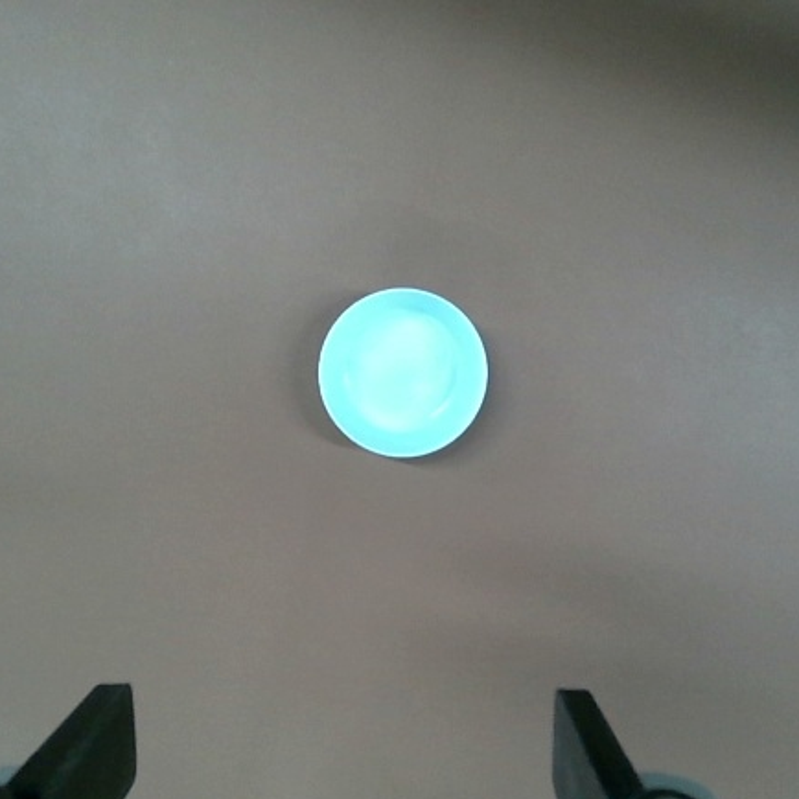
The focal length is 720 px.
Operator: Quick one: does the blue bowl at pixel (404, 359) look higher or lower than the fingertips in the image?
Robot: higher
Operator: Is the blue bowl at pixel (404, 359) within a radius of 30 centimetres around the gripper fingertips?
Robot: no
